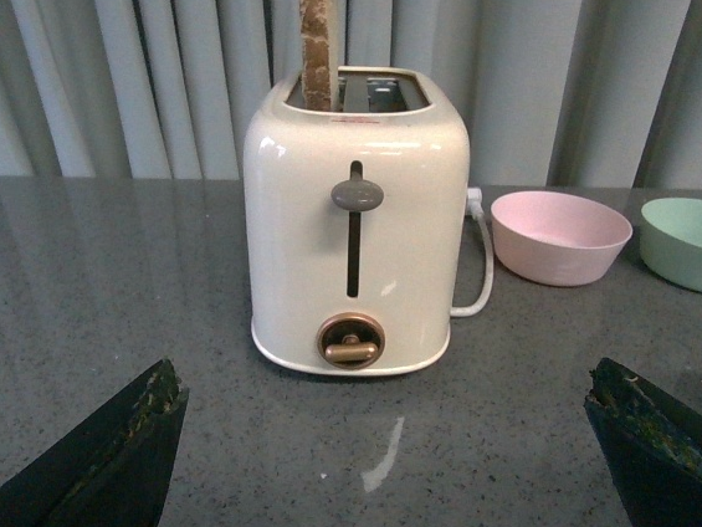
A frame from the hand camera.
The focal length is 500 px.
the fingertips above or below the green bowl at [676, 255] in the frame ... below
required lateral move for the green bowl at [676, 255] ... right
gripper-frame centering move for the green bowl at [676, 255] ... right: 27.3 centimetres; down: 12.7 centimetres
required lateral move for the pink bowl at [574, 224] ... right
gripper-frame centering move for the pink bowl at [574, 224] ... right: 22.0 centimetres; down: 13.3 centimetres
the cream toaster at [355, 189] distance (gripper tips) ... 12.8 centimetres
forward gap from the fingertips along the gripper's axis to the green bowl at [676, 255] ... 27.2 centimetres
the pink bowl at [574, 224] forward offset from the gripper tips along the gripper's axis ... 34.3 centimetres
